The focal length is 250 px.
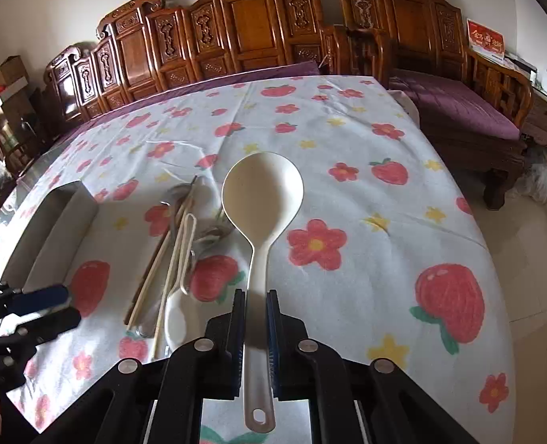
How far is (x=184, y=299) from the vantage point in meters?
0.192

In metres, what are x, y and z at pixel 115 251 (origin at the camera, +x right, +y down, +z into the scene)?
(-0.192, 0.033, 0.253)

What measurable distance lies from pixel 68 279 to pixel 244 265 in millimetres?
245

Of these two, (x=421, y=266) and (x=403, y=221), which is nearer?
(x=421, y=266)

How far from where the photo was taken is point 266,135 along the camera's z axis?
1.195 ft

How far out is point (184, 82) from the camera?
3.740 ft

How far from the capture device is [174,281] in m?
0.216

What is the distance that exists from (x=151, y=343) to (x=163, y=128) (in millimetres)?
450

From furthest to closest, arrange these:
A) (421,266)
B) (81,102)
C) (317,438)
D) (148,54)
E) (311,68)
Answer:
(81,102), (148,54), (311,68), (421,266), (317,438)

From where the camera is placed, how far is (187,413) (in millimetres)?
45

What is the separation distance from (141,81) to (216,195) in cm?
136.6

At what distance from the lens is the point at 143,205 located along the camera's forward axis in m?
0.301

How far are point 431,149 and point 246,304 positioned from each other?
1.147 feet

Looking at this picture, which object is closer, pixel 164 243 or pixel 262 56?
pixel 164 243

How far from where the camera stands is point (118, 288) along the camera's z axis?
0.217 metres

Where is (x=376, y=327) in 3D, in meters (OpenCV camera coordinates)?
(0.081, 0.079, 0.165)

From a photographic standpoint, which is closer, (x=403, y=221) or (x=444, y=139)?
(x=403, y=221)

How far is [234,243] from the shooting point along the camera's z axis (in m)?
0.236

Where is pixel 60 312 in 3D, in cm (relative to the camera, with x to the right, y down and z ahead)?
(-14.4, 5.9, 11.0)

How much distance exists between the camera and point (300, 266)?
0.211m

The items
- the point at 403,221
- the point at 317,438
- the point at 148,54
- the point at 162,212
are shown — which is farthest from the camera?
the point at 148,54

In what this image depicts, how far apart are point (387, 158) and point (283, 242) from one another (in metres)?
0.188

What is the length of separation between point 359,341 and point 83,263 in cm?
32.7
